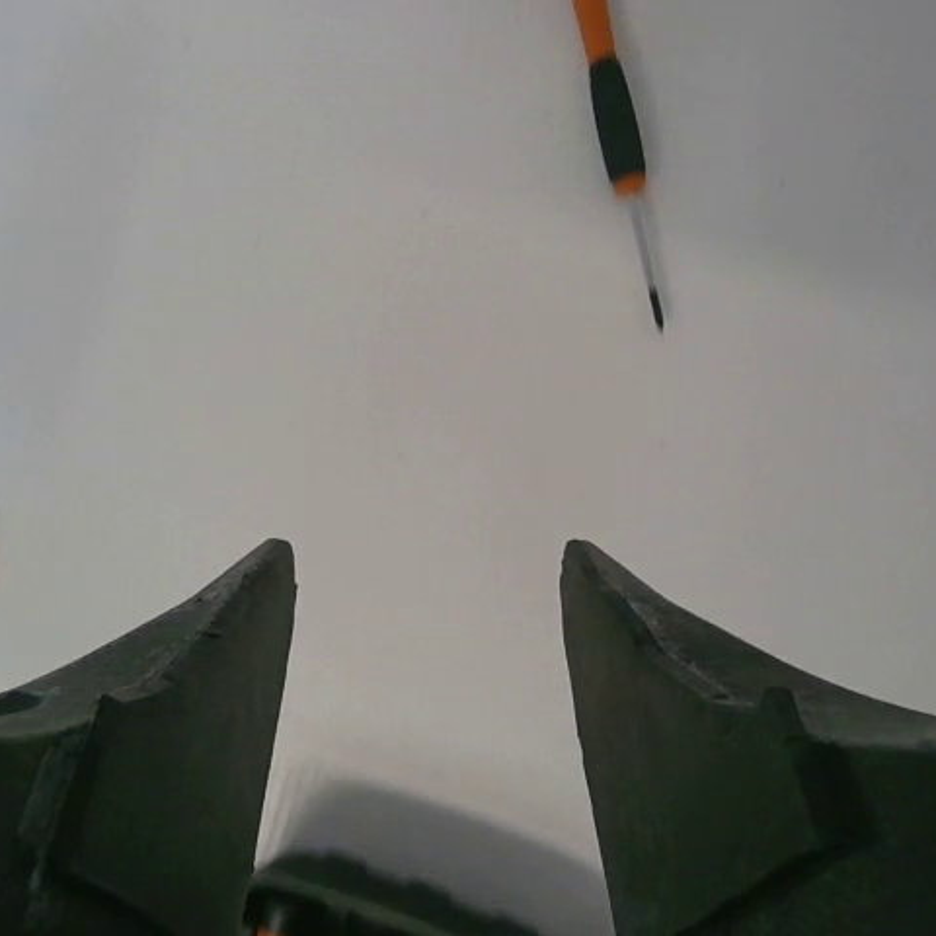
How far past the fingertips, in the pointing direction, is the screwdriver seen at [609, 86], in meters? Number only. 0.184
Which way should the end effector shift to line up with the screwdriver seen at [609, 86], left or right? right
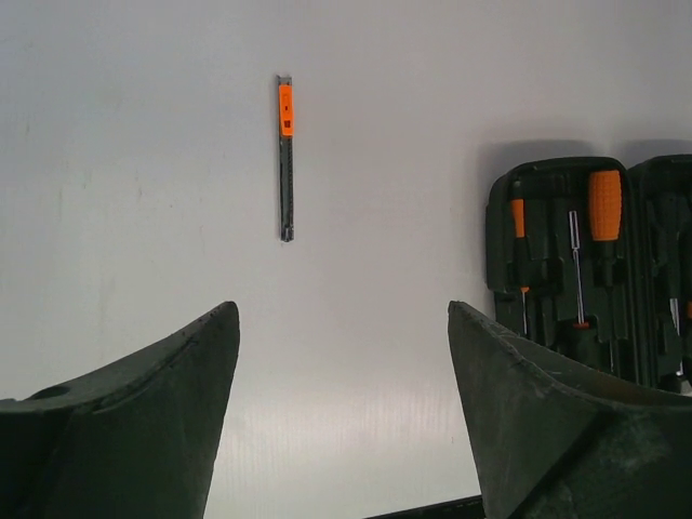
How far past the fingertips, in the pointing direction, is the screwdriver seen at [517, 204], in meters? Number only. 0.183
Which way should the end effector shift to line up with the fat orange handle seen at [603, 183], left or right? right
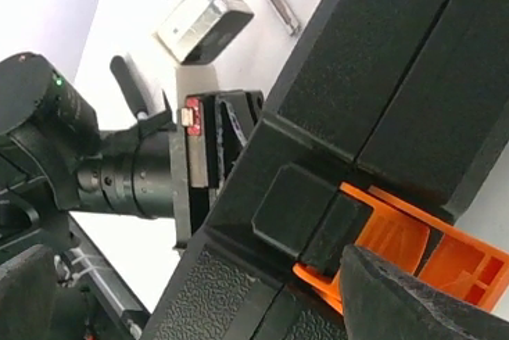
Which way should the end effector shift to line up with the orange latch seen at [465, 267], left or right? right
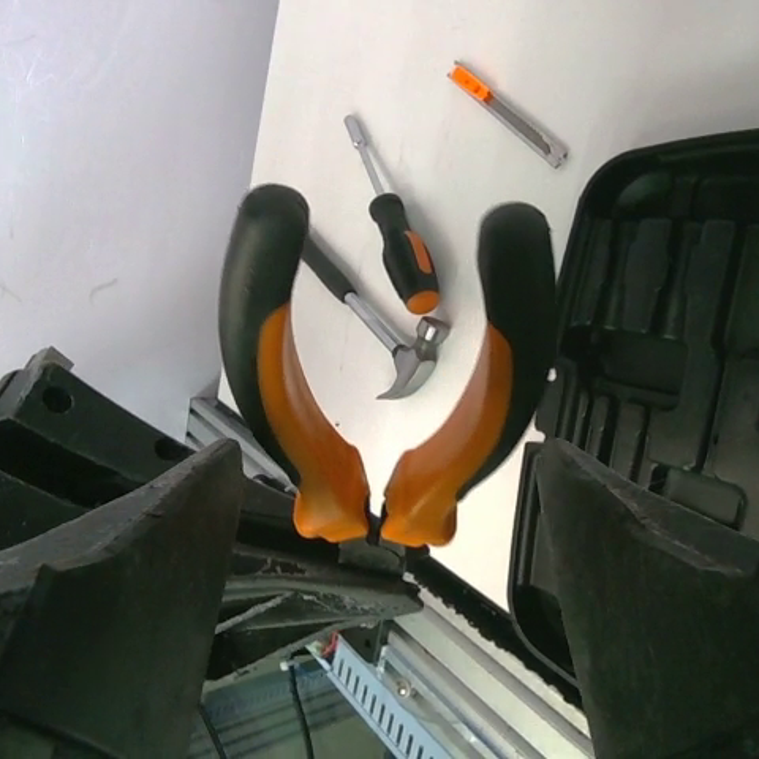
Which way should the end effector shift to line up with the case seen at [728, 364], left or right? right
